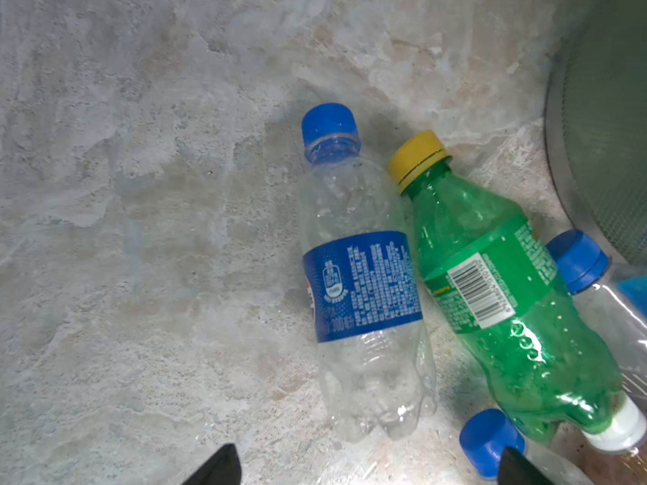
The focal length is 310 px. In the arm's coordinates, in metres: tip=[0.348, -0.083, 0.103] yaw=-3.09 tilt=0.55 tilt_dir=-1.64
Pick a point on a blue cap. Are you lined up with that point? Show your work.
Blue cap: at (489, 440)
Going straight down, the gripper lands at: (357, 408)
Gap right in the image: about 0.067 m
Gap up in the image: about -0.020 m
Image right, in the arm's axes = (cos(yaw), sin(yaw)) = (cos(-3.09), sin(-3.09)) = (-0.999, -0.052)
Image up, in the arm's axes = (-sin(yaw), cos(yaw)) = (0.052, -0.999)
Move = gap right * image right + gap up * image up = 0.067 * (-0.999, -0.052) + (-0.020) * (0.052, -0.999) = (-0.068, 0.016) m
Goal = tip + move = (0.348, -0.083) + (-0.068, 0.016) = (0.280, -0.067) m
Length of the move = sqrt((-0.068)^2 + 0.016^2) = 0.070 m
Lined up (within 0.02 m)? 0.070 >= 0.02, so no
